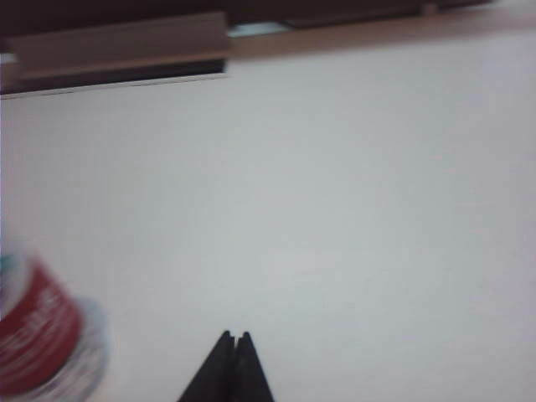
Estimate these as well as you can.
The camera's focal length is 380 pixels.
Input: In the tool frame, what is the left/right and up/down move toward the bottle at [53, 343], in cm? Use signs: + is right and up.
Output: (-10, -8)
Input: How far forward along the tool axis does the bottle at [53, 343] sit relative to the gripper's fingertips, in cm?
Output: 6
